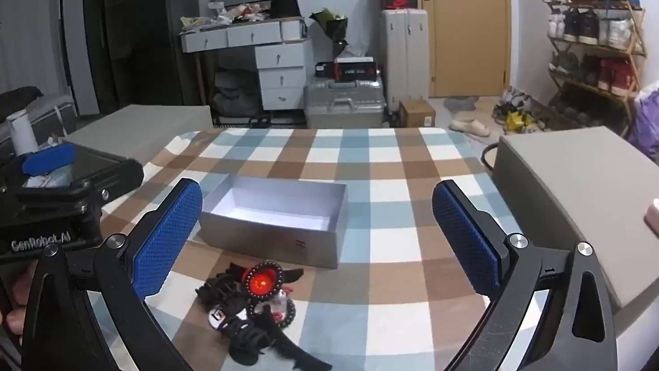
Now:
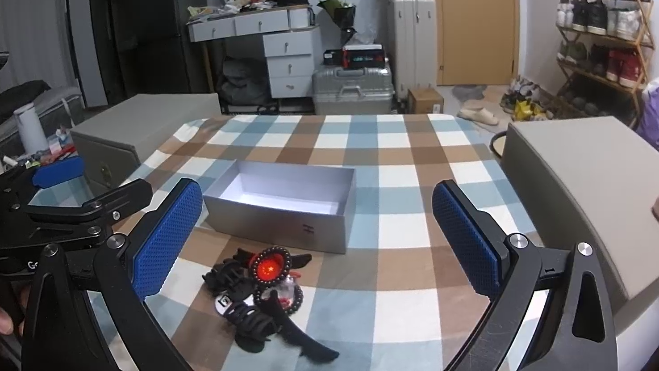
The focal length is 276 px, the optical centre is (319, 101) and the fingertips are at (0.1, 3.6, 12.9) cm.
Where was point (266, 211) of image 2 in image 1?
[258, 226]
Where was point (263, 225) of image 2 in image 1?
[255, 240]
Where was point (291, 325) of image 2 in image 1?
[285, 338]
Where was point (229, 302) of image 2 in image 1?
[223, 316]
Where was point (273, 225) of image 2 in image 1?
[265, 240]
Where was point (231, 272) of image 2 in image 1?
[225, 287]
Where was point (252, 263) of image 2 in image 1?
[245, 277]
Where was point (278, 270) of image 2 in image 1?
[271, 285]
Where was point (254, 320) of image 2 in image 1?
[248, 333]
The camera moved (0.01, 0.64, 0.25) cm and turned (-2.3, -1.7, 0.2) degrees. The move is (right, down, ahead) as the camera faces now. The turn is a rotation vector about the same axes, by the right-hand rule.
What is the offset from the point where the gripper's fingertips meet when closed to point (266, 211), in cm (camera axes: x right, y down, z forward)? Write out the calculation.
In image 1: (258, 226)
Lens distortion: small
Without the rotation = (258, 226) rotated by (2.3, 1.7, -0.2) degrees = (268, 212)
Shift in x = 268 - 266 = 2 px, too small to triangulate
Depth: about 29.1 cm
Right of the camera: about -6.0 cm
Down from the camera: about 12.5 cm
From the fingertips = (right, down, depth) - fingertips = (-6.0, 12.5, 29.1) - (0.1, 3.6, 12.9) = (-6.1, 8.9, 16.2) cm
Between the fingers? no
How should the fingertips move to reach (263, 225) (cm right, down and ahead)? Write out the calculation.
In image 1: (255, 240)
Lens distortion: too large to triangulate
Depth: about 30.1 cm
Right of the camera: about -6.7 cm
Down from the camera: about 14.9 cm
From the fingertips = (right, down, depth) - fingertips = (-6.7, 14.9, 30.1) - (0.1, 3.6, 12.9) = (-6.8, 11.3, 17.2) cm
Between the fingers? no
